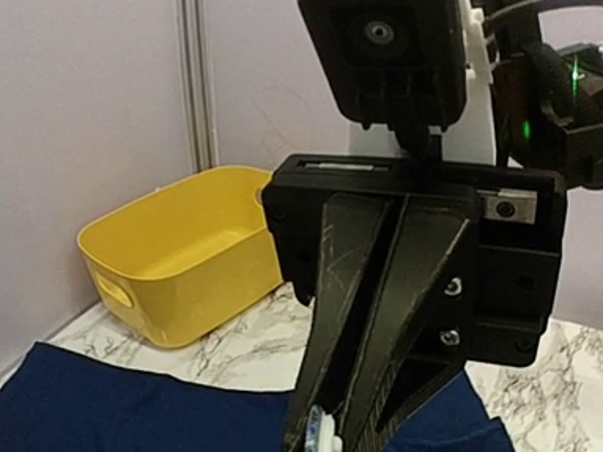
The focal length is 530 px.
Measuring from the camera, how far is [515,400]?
53.4 cm

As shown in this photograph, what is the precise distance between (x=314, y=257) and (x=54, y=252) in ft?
1.961

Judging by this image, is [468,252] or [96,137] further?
[96,137]

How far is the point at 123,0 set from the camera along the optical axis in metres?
0.685

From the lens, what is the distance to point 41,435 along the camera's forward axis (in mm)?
505

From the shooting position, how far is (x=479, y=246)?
0.159 m

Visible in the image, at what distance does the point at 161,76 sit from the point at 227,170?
18.5cm

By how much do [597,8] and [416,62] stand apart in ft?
1.767

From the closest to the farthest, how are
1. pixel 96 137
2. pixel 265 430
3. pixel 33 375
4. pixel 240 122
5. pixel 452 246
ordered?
pixel 452 246 → pixel 265 430 → pixel 33 375 → pixel 96 137 → pixel 240 122

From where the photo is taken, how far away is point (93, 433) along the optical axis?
0.510 meters

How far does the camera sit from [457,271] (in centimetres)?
14.6

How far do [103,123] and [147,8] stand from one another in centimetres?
18.7

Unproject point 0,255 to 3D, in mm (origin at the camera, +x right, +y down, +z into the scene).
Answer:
(-377, 32, 594)

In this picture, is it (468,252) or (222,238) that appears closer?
(468,252)

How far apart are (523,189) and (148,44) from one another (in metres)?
0.718

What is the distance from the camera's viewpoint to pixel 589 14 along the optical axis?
0.522 m

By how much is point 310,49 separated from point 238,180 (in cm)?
24.2

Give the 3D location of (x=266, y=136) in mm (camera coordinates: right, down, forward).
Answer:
(-56, -145, 852)

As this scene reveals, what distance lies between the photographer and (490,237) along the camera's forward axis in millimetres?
160

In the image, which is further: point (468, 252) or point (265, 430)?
point (265, 430)

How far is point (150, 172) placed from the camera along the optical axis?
2.679 ft

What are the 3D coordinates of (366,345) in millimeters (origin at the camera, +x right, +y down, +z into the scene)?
(16, 30, 131)

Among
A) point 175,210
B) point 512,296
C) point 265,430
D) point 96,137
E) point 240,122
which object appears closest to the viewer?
point 512,296
